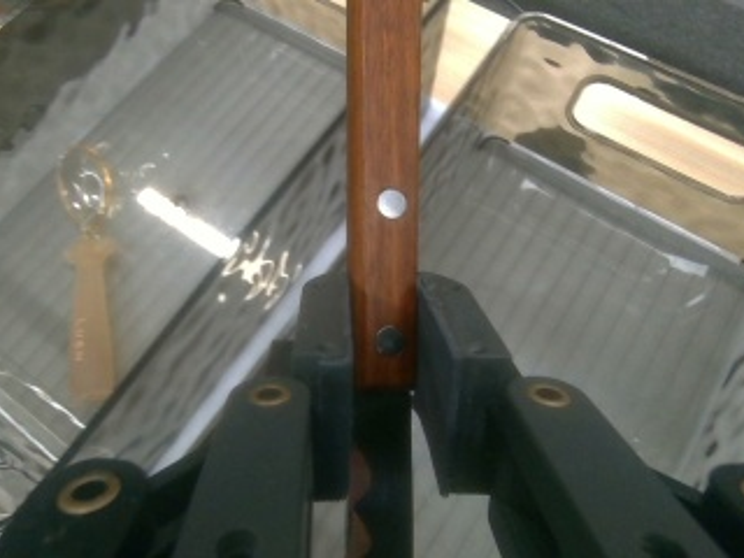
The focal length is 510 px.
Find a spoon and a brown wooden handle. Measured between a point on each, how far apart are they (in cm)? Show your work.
Spoon: at (84, 177), depth ~ 26.8 cm
Brown wooden handle: at (91, 349), depth ~ 23.5 cm
Gap across the image ~ 8.9 cm
Depth gap = 26.8 - 23.5 = 3.3 cm
Straight-line distance = sqrt(gap across the image**2 + depth gap**2) = sqrt(8.9**2 + 3.3**2) = 9.5 cm
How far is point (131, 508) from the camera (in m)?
0.06
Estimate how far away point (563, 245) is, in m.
0.25
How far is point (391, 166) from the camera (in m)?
0.08
